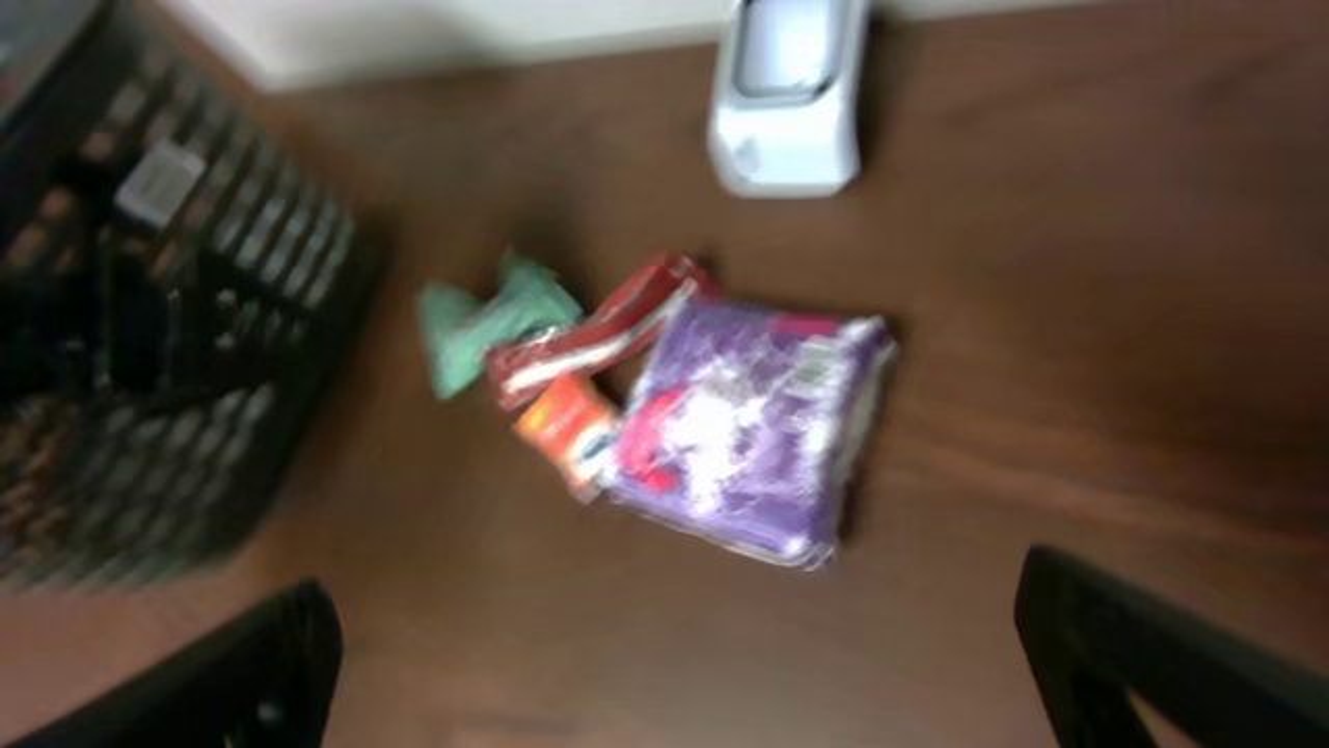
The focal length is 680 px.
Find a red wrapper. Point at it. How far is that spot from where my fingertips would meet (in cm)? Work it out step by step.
Where the fingertips would meet: pixel (657, 619), depth ≈ 9.5 cm
Red wrapper: pixel (584, 350), depth ≈ 45.0 cm
Ahead = object depth − fingertip depth = 45.0 − 9.5 = 35.5 cm
Right of the fingertips ≈ -4.9 cm
Down from the fingertips ≈ -4.9 cm
Total distance = √(ahead² + right² + down²) = √(35.5² + (-4.9)² + (-4.9)²) = 36.2 cm
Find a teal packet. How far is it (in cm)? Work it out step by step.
Pixel: (468, 325)
Opposite edges: (426, 350), (550, 274)
Apparent size = √((550 − 426)² + (350 − 274)²) = 145 px
Real size ≈ 11.1 cm
Distance from the camera = focal length × real size ÷ apparent size = 680 × 11.1 ÷ 145 = 52.1 cm
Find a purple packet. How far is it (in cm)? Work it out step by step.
Pixel: (758, 385)
Opposite edges: (712, 540), (780, 313)
Apparent size = √((780 − 712)² + (540 − 313)²) = 237 px
Real size ≈ 12.6 cm
Distance from the camera = focal length × real size ÷ apparent size = 680 × 12.6 ÷ 237 = 36.2 cm
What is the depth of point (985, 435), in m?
0.350
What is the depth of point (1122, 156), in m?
0.380
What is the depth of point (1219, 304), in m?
0.330
